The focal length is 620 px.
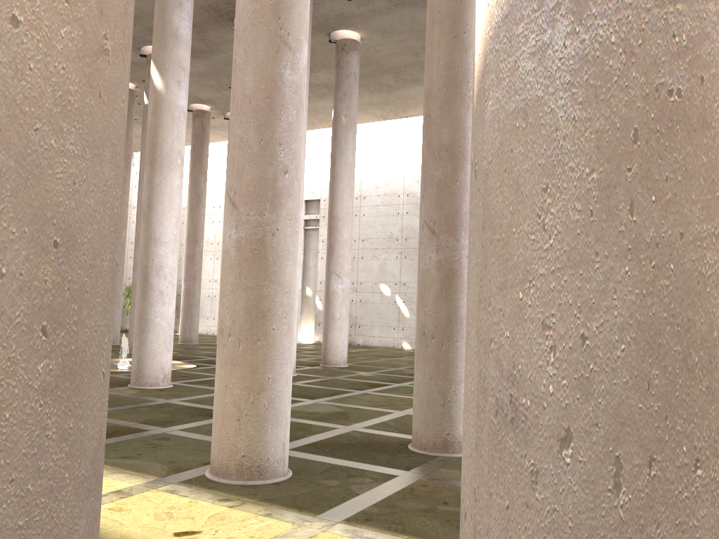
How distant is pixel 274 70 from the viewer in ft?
20.9

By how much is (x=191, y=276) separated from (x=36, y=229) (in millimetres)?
25919

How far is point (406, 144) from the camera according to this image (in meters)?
29.8

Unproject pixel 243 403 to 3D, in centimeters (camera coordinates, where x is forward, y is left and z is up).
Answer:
(614, 114, -132)

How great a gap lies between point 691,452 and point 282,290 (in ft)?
16.7

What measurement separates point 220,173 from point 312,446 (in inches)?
1163

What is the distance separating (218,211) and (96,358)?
34.2m

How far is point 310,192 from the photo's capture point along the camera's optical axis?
32251 millimetres

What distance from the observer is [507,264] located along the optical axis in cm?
169

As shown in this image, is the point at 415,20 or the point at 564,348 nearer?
the point at 564,348

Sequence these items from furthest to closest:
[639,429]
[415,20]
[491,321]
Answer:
[415,20]
[491,321]
[639,429]

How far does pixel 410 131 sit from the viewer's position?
2971 centimetres

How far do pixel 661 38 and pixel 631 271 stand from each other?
0.58 metres

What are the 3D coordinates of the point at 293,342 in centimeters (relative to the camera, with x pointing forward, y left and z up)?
(653, 70, -76)

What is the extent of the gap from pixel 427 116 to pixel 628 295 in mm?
6958

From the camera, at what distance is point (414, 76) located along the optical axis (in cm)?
2311

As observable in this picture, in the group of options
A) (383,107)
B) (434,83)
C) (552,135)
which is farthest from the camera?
(383,107)

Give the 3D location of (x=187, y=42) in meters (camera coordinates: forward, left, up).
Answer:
(13.26, 3.67, 4.84)

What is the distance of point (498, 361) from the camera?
169 centimetres

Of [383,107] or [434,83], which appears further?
[383,107]

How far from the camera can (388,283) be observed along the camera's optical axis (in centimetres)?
2965

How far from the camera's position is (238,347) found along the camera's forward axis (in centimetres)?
619
